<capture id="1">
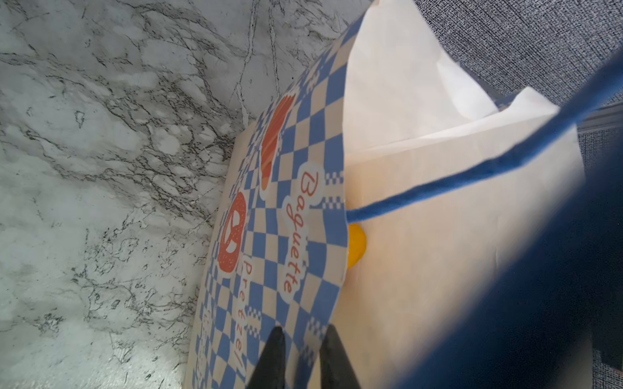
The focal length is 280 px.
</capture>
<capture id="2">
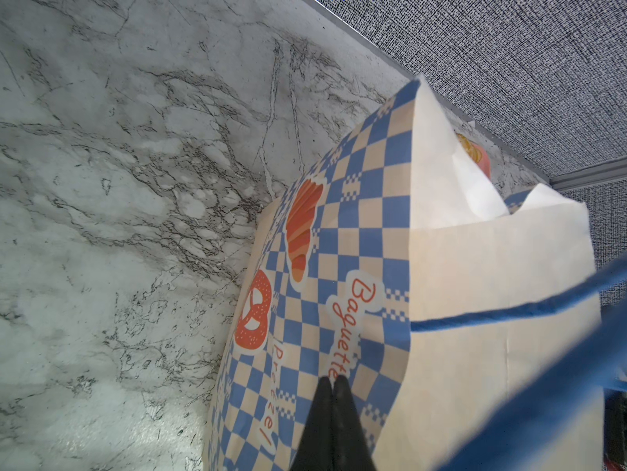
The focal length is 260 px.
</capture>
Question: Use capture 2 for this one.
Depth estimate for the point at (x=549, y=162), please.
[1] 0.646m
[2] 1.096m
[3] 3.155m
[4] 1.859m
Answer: 1

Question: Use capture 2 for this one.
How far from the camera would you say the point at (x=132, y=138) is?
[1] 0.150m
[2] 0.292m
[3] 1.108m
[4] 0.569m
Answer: 2

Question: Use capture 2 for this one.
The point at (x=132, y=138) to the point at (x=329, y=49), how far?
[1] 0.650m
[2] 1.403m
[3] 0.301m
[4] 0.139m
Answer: 3

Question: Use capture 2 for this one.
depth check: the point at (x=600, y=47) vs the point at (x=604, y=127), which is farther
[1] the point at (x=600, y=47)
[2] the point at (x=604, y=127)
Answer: 2

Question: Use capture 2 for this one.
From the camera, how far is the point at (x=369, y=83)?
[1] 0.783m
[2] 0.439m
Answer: 2

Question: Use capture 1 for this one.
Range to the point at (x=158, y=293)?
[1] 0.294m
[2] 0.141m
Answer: 1

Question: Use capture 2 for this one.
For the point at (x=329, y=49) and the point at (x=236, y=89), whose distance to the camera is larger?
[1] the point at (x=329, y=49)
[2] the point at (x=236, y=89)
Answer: 1

